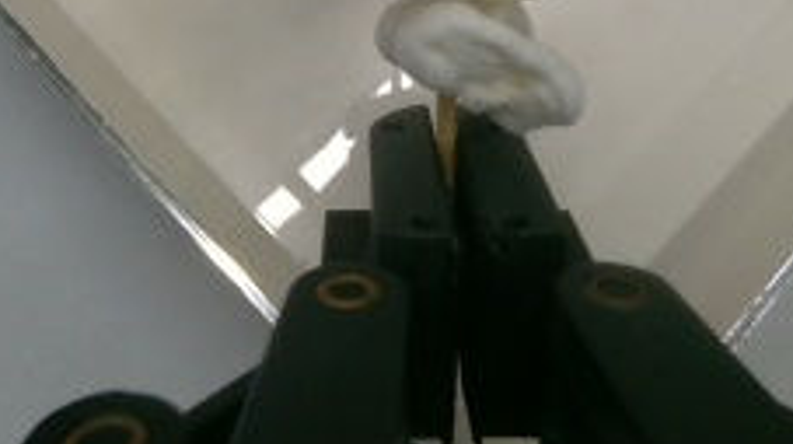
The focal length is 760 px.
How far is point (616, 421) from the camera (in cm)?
5.8
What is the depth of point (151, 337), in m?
0.119
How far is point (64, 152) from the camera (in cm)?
12.7
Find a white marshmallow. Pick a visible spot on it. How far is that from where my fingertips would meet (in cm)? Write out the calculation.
Where the fingertips would meet: pixel (425, 176), depth ≈ 11.4 cm
White marshmallow: pixel (466, 47), depth ≈ 9.1 cm
Forward = object depth − fingertip depth = 9.1 − 11.4 = -2.3 cm
Right of the fingertips ≈ 0.3 cm
Down from the fingertips ≈ -1.7 cm
Distance = √(forward² + right² + down²) = √((-2.3)² + 0.3² + (-1.7)²) = 2.9 cm
